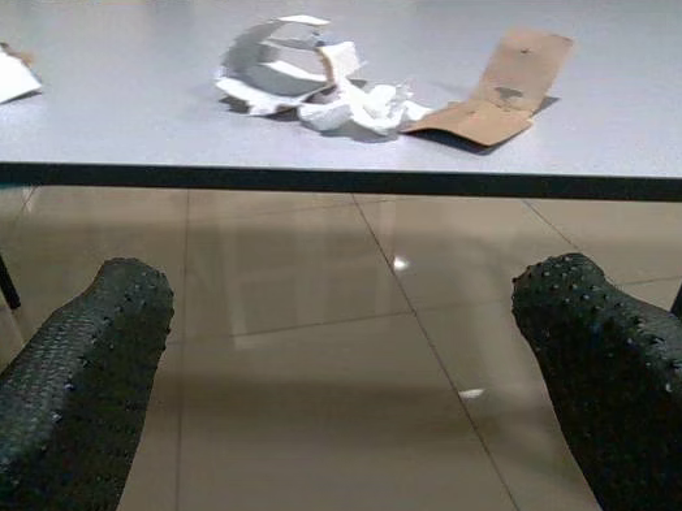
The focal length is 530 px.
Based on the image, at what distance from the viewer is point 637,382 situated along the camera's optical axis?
7.3 centimetres

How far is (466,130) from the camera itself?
343 millimetres

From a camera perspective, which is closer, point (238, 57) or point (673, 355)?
point (673, 355)

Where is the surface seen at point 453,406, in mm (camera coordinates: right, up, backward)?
(212, -286, -1025)

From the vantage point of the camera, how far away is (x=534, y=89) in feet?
1.30

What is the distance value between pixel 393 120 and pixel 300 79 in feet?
0.32

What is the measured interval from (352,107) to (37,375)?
30.8 centimetres

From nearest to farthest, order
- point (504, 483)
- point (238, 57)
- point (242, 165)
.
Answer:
1. point (242, 165)
2. point (238, 57)
3. point (504, 483)

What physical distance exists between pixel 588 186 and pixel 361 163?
13.5 cm

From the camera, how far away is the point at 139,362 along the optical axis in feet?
0.27

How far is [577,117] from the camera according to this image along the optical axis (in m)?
0.39

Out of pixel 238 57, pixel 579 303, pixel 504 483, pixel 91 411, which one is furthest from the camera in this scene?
pixel 504 483

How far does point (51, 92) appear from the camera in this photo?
0.43m

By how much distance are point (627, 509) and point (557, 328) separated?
0.090 ft

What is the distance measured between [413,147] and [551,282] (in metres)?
0.26

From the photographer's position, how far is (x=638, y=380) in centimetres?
7.3

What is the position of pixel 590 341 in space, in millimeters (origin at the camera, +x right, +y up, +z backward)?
(38, -13, -83)

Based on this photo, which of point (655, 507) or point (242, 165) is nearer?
point (655, 507)

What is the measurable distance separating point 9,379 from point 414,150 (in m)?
0.30

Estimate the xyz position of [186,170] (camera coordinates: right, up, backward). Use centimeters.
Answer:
(-9.5, 5.2, -31.9)

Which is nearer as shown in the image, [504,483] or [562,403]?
[562,403]

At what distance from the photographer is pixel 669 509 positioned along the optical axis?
0.07 m

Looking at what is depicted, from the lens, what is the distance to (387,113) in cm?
35.5
